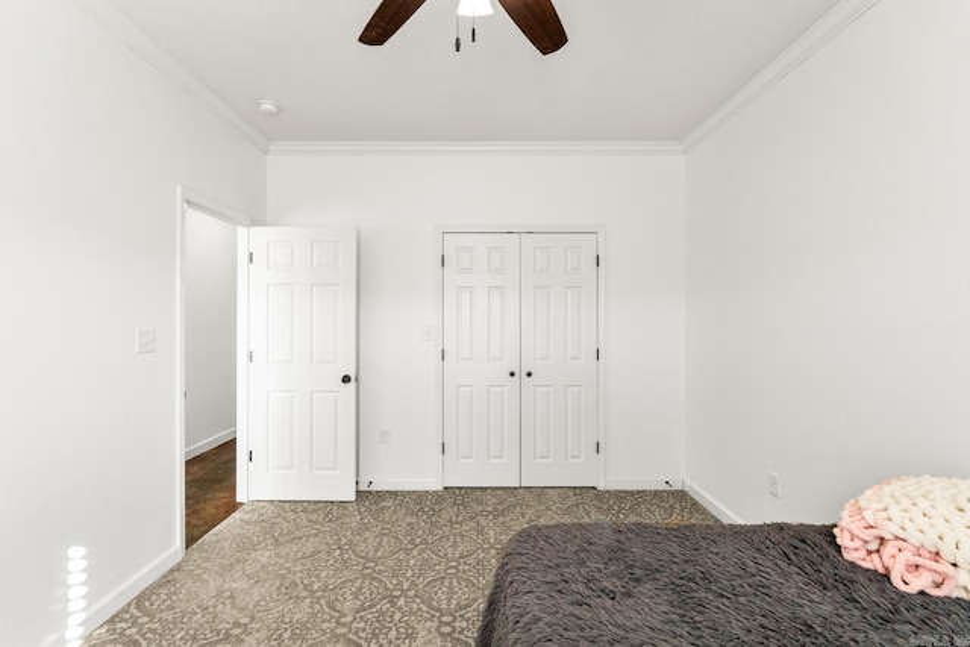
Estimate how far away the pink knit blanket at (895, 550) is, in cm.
104.2
